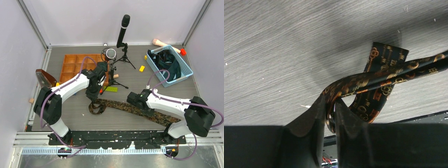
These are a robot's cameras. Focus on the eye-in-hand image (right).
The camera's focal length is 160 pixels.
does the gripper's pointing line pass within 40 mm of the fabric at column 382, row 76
no
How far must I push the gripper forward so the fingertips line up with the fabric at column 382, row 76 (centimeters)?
0.9
